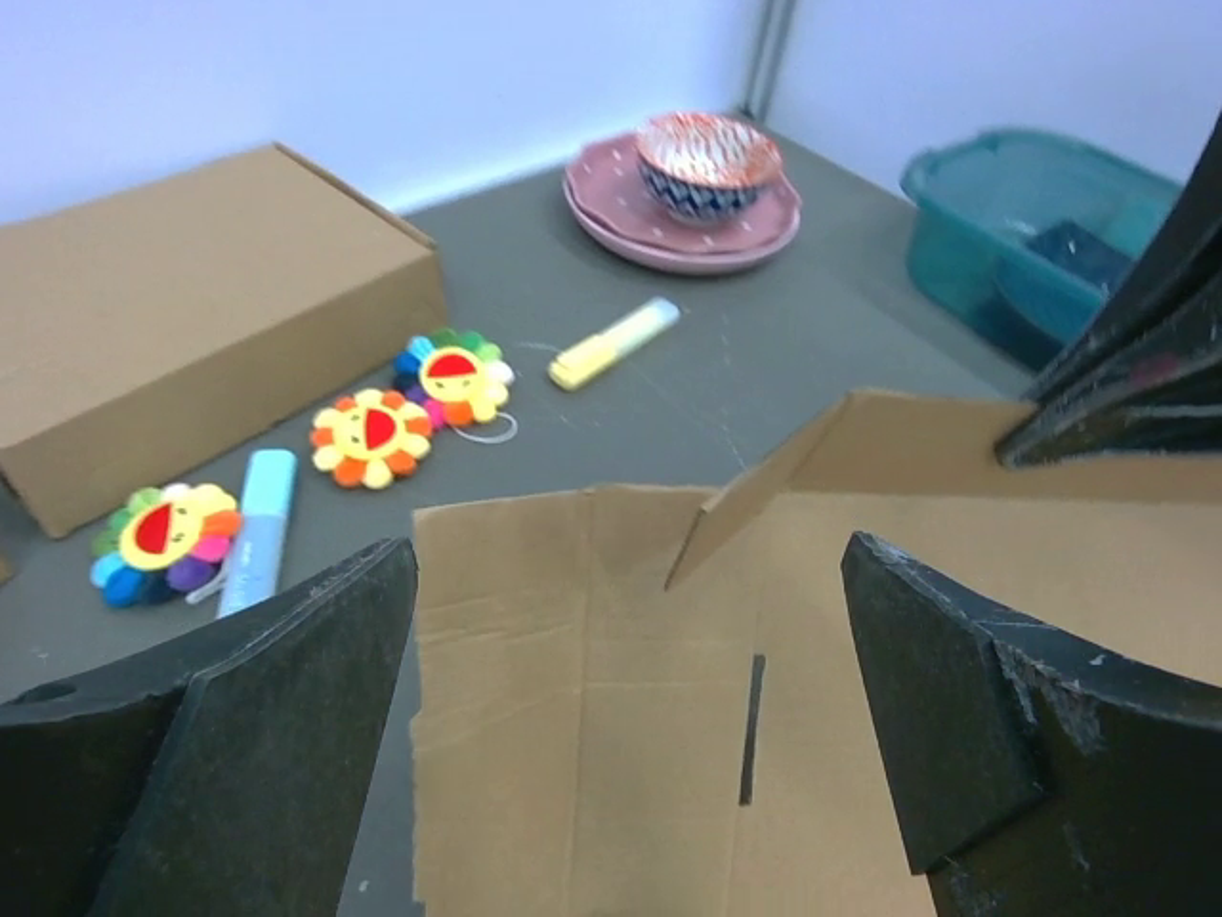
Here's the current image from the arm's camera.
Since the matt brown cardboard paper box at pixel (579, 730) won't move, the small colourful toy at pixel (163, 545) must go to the right in the image to meet it.
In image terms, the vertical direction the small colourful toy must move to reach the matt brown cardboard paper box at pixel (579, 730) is down.
